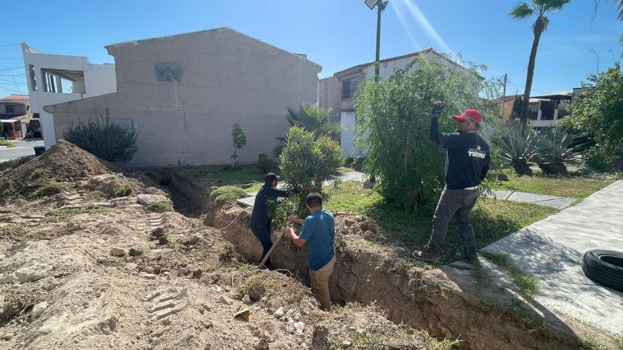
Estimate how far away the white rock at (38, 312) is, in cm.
296.3
